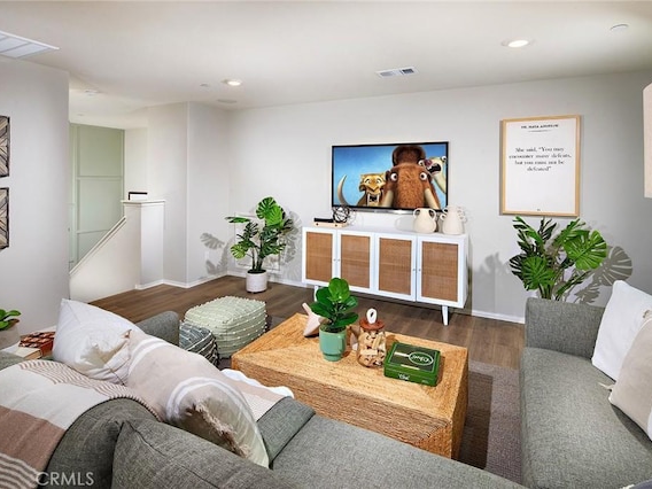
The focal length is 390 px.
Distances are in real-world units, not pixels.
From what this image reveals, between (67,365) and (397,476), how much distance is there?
990mm

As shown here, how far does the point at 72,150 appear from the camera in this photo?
6498 millimetres

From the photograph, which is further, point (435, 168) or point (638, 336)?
point (435, 168)

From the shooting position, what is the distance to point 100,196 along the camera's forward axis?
7.04 metres

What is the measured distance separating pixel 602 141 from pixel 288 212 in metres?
3.45

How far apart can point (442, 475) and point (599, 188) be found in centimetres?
337

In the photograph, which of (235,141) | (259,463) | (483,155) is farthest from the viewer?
(235,141)

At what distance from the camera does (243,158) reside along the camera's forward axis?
215 inches

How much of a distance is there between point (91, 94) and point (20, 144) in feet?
4.65

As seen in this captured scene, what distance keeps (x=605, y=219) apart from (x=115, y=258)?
17.3ft

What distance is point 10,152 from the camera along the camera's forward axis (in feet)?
10.7

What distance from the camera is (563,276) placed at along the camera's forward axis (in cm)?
363

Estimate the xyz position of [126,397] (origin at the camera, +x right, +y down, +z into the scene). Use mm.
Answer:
(-450, 347, 905)

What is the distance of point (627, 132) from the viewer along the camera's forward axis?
131 inches

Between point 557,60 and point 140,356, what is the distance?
11.4 ft

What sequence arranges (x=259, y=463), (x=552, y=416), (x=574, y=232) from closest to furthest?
(x=259, y=463), (x=552, y=416), (x=574, y=232)

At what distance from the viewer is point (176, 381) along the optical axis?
1.03 m

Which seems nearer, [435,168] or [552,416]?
[552,416]

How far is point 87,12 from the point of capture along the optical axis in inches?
93.8

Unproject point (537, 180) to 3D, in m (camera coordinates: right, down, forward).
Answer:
(2.00, -0.60, 3.65)

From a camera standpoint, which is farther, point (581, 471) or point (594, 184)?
point (594, 184)

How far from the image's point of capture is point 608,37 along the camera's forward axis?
2.57 meters

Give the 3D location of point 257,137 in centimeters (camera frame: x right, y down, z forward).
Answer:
(-91, -144, 530)
